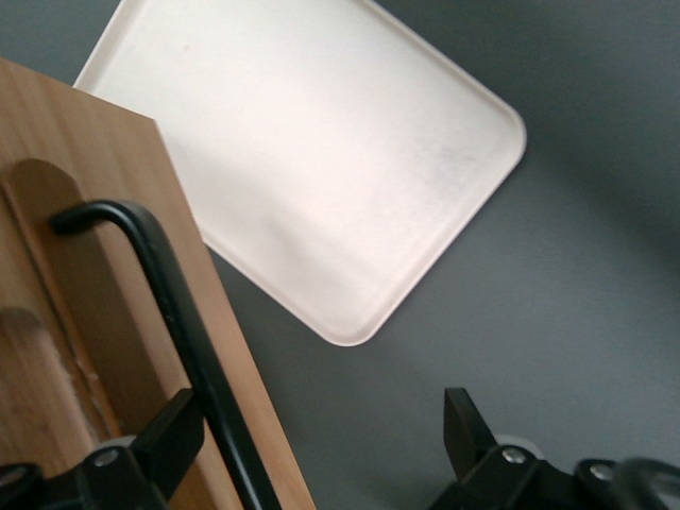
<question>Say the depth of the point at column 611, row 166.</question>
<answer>Around 0.361 m.</answer>
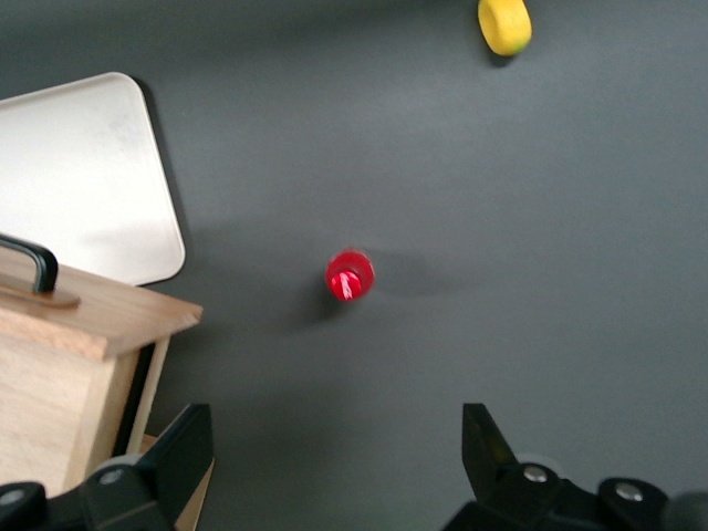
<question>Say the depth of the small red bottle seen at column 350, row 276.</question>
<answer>Around 0.390 m.</answer>
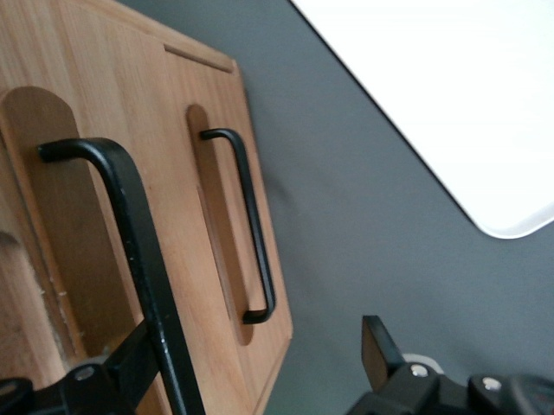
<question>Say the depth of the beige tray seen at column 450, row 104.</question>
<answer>Around 0.333 m.</answer>
